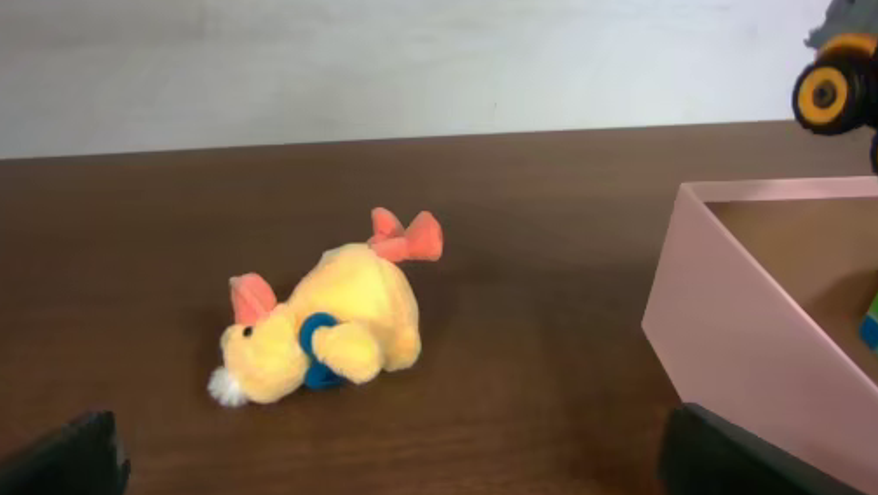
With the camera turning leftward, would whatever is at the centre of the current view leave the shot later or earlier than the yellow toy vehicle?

later

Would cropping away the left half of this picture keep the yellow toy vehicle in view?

yes

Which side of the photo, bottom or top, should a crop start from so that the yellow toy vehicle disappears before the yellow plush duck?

top

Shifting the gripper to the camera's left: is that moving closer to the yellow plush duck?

yes

